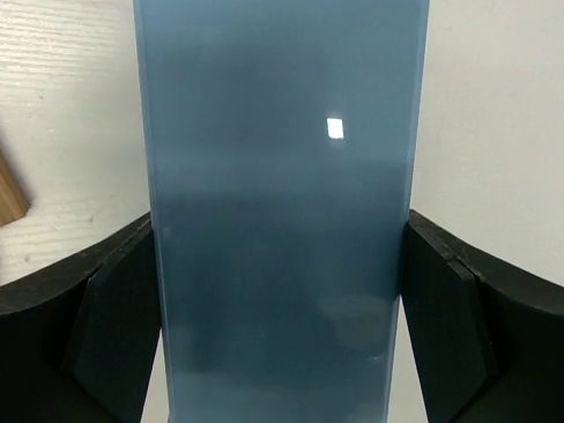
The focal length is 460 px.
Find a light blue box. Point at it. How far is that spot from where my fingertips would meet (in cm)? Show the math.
Where the fingertips would meet: at (282, 218), depth ≈ 14.9 cm
Light blue box: at (281, 87), depth ≈ 10.7 cm
Ahead = object depth - fingertip depth = 10.7 - 14.9 = -4.2 cm
Right of the fingertips ≈ 0.0 cm
Down from the fingertips ≈ -3.7 cm
Total distance = √(ahead² + right² + down²) = √((-4.2)² + 0.0² + (-3.7)²) = 5.6 cm
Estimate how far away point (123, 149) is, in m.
0.239
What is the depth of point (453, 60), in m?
0.299
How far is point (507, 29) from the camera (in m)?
0.309
